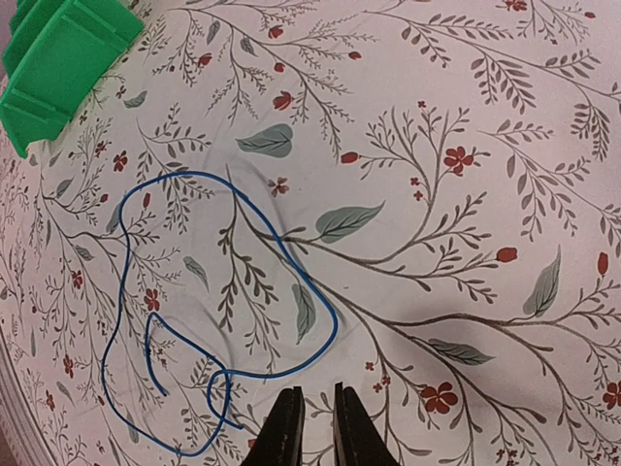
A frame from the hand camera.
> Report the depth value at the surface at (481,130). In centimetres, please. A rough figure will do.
14 cm
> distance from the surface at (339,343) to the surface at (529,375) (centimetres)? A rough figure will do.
9 cm
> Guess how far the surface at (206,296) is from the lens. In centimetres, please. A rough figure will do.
17 cm
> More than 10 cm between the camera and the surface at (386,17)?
yes
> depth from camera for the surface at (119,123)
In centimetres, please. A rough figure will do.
22 cm
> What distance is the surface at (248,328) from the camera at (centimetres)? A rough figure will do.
16 cm
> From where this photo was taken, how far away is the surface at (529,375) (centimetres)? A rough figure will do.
11 cm
